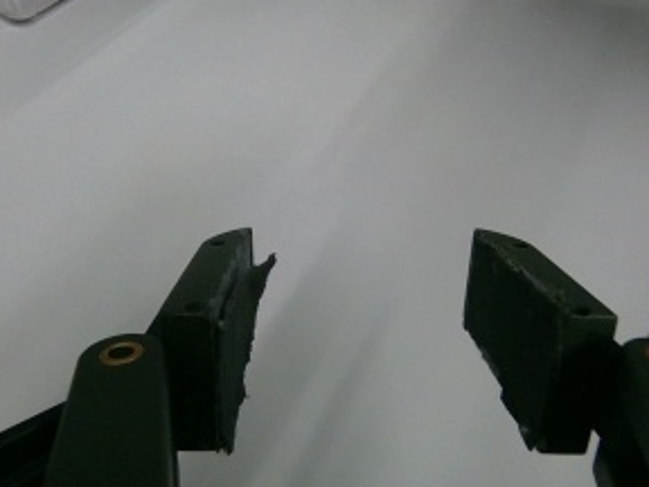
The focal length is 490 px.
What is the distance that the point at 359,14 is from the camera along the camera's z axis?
27.7 cm

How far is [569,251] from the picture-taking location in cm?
22.0

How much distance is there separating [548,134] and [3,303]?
258mm

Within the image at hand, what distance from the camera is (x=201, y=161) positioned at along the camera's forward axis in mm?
212

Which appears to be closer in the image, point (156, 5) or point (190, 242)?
point (190, 242)

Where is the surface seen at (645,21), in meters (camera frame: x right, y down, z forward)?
(0.213, -0.148, 0.322)

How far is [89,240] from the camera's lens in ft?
0.612

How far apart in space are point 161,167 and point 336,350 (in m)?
0.106

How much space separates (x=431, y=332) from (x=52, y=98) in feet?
0.632

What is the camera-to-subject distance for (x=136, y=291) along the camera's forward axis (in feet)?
0.589

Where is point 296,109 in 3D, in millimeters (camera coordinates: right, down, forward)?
(-14, -65, 235)

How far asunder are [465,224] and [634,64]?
181 millimetres

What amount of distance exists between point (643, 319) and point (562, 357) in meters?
0.172

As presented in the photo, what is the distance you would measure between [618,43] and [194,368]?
1.124 feet

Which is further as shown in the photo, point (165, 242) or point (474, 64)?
point (474, 64)

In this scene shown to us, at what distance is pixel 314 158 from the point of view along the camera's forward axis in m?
0.223

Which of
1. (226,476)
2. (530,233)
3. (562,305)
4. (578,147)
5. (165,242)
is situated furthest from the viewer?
(578,147)

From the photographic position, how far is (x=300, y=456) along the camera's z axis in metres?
0.161

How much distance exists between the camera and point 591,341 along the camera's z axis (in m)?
0.068

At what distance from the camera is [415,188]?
224mm

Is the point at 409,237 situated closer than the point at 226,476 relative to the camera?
No

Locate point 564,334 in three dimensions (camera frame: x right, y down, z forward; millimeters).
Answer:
(33, 13, 68)

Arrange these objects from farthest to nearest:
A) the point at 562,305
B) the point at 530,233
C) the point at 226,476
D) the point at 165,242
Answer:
1. the point at 530,233
2. the point at 165,242
3. the point at 226,476
4. the point at 562,305
